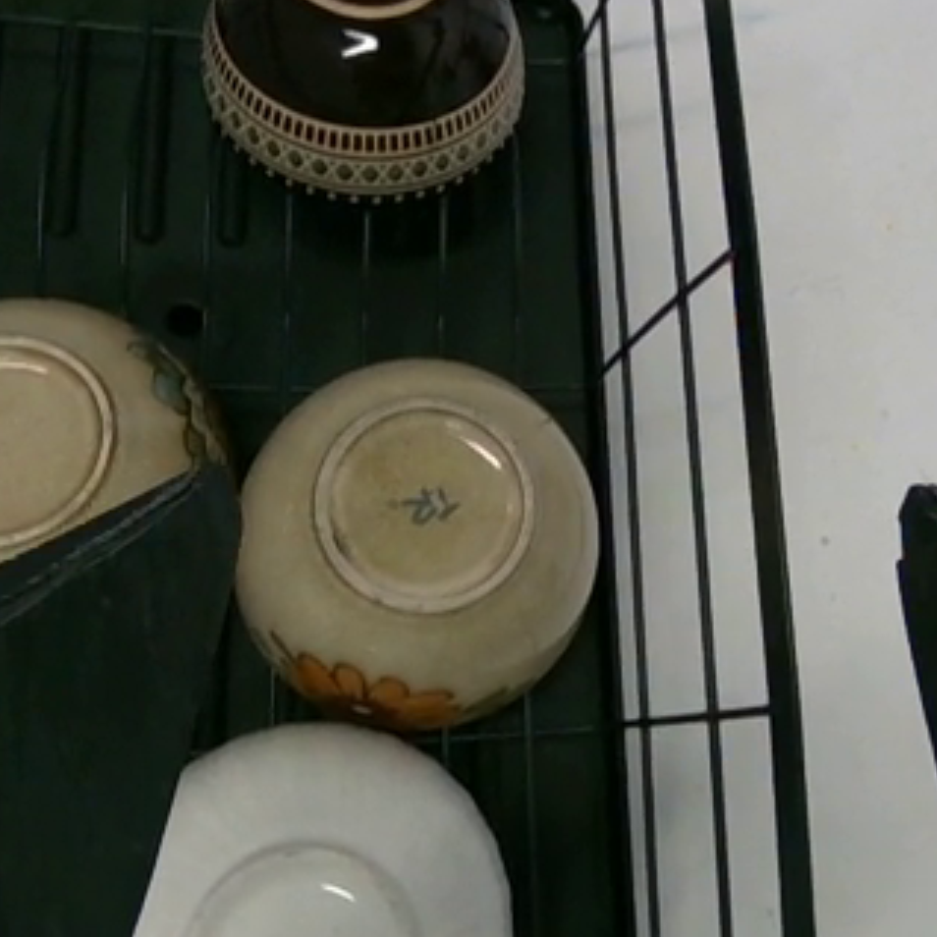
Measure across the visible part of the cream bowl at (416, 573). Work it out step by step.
Physical size ≈ 10.6 cm
Edge pixels: (416, 360), (416, 729)
Apparent size = 729 − 360 = 369 px
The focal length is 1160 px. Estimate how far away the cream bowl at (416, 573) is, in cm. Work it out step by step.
Depth = focal length × physical size / apparent size = 1160 × 10.6 / 369 = 33.3 cm
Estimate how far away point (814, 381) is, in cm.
49.7
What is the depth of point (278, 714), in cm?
37.9
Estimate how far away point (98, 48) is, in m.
0.436
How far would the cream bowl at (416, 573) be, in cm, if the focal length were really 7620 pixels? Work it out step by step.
Depth = focal length × physical size / apparent size = 7620 × 10.6 / 369 = 218.9 cm
